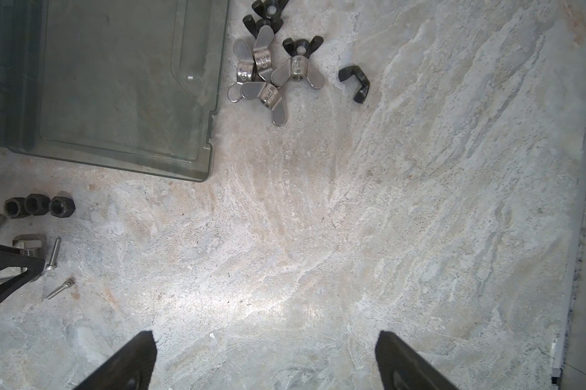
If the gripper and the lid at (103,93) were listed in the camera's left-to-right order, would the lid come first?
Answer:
yes
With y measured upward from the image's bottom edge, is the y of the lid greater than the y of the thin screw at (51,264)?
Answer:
yes
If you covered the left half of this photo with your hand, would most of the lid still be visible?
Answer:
no
